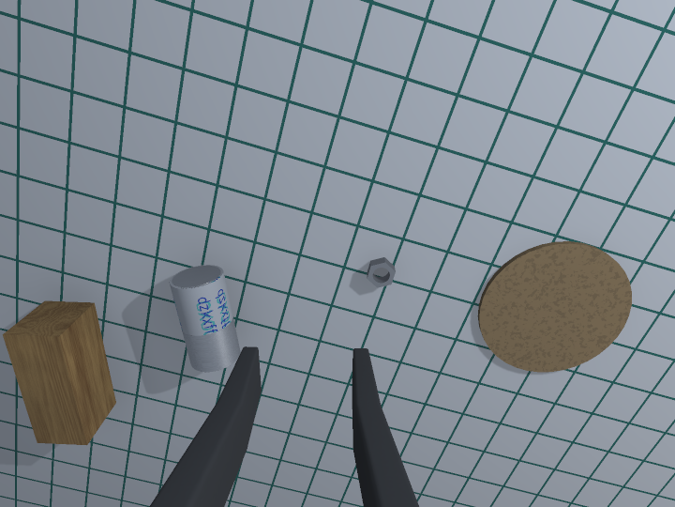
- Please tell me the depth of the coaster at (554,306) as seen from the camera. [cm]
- 30 centimeters
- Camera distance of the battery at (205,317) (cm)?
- 28 centimeters
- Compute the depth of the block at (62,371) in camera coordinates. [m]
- 0.29 meters
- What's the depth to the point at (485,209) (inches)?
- 11 inches
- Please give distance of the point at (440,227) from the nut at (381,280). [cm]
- 5 centimeters
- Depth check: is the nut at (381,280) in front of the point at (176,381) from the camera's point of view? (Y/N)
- Y
